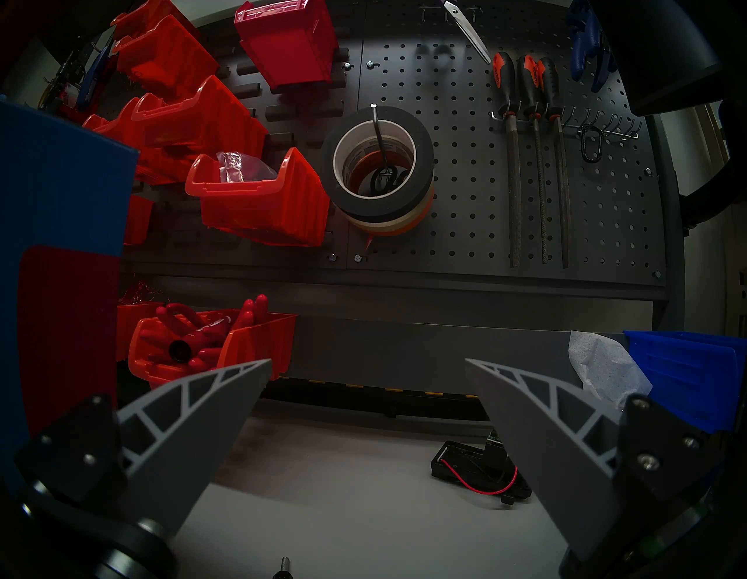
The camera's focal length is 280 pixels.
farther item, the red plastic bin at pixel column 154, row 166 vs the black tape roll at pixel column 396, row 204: red plastic bin
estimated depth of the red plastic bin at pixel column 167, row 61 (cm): 32.8
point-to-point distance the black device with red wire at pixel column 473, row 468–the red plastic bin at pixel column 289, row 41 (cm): 54.5
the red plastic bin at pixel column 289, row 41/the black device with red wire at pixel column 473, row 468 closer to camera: black device with red wire
